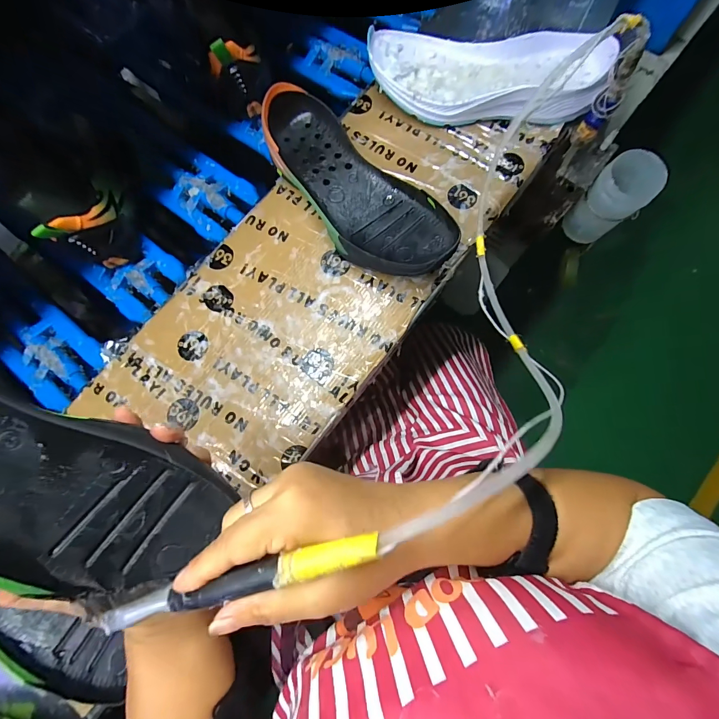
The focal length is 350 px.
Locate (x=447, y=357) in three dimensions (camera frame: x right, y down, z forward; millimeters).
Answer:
(146, -3, 577)

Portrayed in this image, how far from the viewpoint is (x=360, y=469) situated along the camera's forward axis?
0.489 meters

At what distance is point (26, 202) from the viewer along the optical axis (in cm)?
33.6

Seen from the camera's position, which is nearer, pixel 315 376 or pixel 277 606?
pixel 277 606

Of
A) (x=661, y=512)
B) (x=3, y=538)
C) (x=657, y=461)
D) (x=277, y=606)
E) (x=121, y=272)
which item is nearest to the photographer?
(x=277, y=606)

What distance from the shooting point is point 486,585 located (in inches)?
7.78

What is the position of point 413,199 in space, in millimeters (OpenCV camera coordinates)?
(59, -177, 386)

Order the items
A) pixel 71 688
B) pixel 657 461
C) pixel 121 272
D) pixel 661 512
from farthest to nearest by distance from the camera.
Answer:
pixel 657 461 → pixel 121 272 → pixel 71 688 → pixel 661 512

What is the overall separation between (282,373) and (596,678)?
0.315 metres

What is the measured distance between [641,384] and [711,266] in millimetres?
475

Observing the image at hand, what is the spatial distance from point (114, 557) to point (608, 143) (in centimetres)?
69.3

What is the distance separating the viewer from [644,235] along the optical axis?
1.322 metres

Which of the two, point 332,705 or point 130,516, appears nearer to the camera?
point 332,705

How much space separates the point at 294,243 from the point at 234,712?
1.351 feet

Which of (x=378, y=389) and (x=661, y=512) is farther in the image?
(x=378, y=389)

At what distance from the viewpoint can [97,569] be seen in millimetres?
211

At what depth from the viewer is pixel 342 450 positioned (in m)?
0.538

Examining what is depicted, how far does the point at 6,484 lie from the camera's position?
189 millimetres

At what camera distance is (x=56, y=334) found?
44.5 cm

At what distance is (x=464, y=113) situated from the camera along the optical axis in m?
0.408

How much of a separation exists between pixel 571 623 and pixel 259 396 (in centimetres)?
30.4

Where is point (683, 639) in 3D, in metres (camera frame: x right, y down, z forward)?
(0.144, 0.125, 0.155)

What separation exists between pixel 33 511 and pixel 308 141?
1.374 ft
